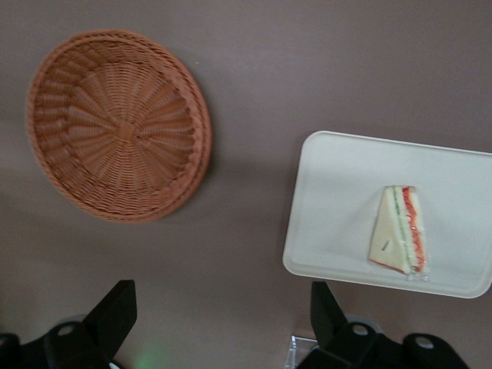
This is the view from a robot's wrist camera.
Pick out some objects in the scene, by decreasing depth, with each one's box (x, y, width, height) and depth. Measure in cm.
1. white plastic tray: [283, 131, 209, 167]; 50.5 cm
2. brown wicker basket: [27, 30, 184, 193]; 49.1 cm

